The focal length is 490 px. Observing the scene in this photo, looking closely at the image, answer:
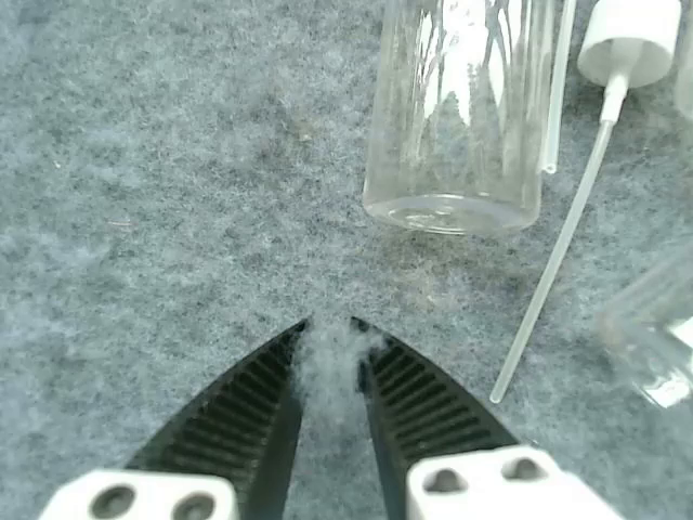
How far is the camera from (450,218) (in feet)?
0.399

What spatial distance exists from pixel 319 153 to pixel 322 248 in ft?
0.090

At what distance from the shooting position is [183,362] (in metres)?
0.134

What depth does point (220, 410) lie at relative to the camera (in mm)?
96

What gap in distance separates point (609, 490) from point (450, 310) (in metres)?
0.062

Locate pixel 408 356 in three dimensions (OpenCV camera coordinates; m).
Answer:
(0.015, 0.023, 0.116)

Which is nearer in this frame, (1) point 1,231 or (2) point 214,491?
(2) point 214,491

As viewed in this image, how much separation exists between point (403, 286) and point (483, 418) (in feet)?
0.159

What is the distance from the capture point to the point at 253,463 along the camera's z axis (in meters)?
0.085

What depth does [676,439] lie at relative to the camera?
0.131 meters

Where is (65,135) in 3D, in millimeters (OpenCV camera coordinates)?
(-80, -35, 141)

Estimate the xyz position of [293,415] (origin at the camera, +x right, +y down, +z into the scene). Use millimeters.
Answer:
(-12, 36, 113)

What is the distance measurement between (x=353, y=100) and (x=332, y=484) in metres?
0.107

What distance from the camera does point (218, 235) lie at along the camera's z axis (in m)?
0.137

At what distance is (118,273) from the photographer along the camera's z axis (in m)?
0.137

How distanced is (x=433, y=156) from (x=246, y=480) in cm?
7.3

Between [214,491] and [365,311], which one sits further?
[365,311]

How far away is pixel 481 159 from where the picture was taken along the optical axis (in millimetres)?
105

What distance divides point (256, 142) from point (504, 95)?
0.069 m

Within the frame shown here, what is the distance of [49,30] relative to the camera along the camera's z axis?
0.471 ft
